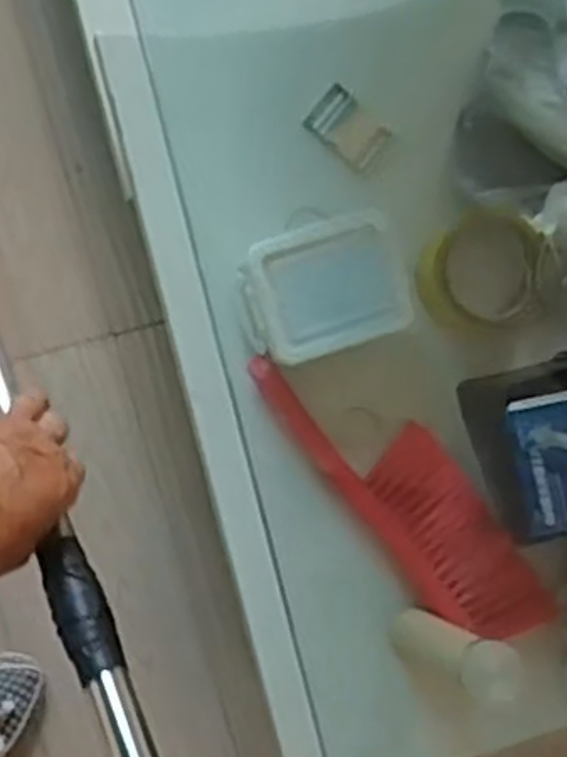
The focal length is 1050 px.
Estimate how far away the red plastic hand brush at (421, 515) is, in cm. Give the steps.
Edge pixels: (261, 354), (484, 638)
Real size across the view ≈ 29.7 cm
Size in pixels = sqrt((484 - 261)^2 + (638 - 354)^2) = 361 px
Distance = focal length * real size / size in pixels = 1050 * 29.7 / 361 = 86.4 cm
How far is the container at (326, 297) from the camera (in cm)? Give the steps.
Edge pixels: (246, 313), (401, 261)
Real size across the view ≈ 12.9 cm
Size in pixels = sqrt((401 - 246)^2 + (313 - 261)^2) = 163 px
Distance = focal length * real size / size in pixels = 1050 * 12.9 / 163 = 83.1 cm
